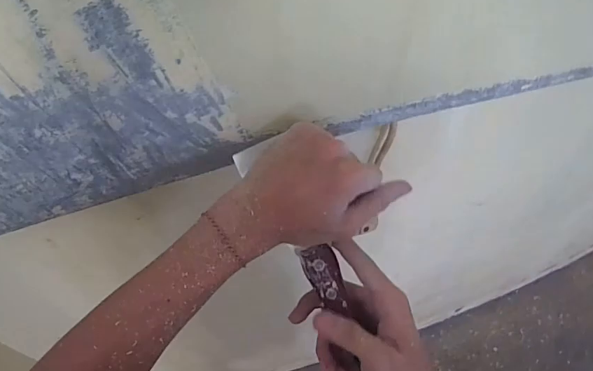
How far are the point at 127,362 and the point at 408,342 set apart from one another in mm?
203

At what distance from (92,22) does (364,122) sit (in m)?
0.226

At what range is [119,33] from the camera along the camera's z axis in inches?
8.76

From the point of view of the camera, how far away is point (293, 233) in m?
0.296

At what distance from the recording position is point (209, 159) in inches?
13.11

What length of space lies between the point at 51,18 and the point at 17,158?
119 millimetres

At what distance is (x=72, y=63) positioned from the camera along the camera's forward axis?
0.741 ft

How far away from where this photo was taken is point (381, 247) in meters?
0.780

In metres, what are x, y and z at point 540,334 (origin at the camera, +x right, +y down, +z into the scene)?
(0.959, 0.566, 1.414)

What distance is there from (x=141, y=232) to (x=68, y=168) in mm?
223

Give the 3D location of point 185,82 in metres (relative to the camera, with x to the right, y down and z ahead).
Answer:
(-0.071, -0.067, 0.268)

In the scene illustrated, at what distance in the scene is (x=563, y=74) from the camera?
0.385 meters

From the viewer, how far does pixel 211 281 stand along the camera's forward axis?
0.285m

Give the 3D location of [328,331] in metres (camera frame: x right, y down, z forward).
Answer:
(0.025, 0.106, 0.303)

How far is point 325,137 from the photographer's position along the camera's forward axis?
0.292 m

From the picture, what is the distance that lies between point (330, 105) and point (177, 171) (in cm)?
13.0

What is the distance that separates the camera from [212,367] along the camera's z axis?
3.949 feet
